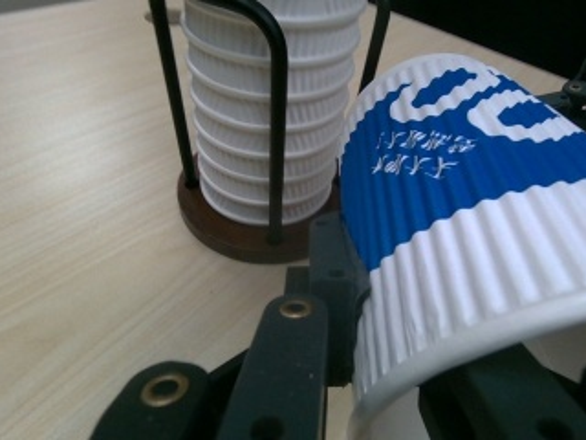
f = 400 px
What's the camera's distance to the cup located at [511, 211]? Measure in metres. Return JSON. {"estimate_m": 0.067}
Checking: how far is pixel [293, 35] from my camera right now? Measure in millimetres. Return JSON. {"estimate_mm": 147}
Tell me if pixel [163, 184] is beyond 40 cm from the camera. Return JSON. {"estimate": false}
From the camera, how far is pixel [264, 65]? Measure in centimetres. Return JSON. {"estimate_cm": 15.2}
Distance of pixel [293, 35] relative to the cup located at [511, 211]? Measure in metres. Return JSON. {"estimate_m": 0.111}
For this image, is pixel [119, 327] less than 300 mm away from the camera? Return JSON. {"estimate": true}
